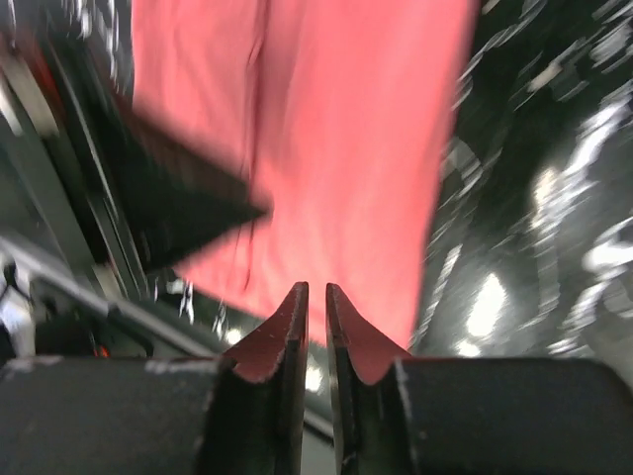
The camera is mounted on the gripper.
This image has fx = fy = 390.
> From fingertips to the cloth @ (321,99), what's the distance? A rough figure will do. Tell me briefly.
Roughly 16 cm.
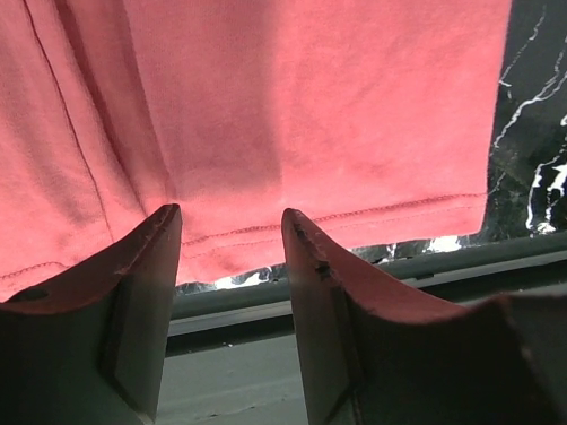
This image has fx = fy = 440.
> From fingertips to the cloth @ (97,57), what's the distance? A rough figure will do. Tell me briefly.
Roughly 7 cm.
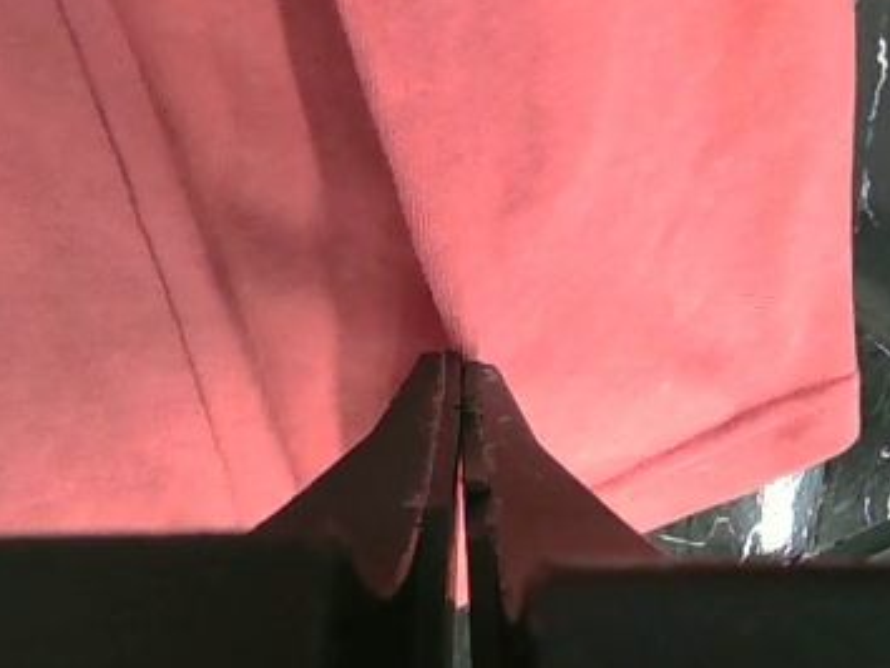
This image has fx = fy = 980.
> From fingertips to the cloth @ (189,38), what's the distance? A rough figure will do. Tell me briefly.
Roughly 7 cm.
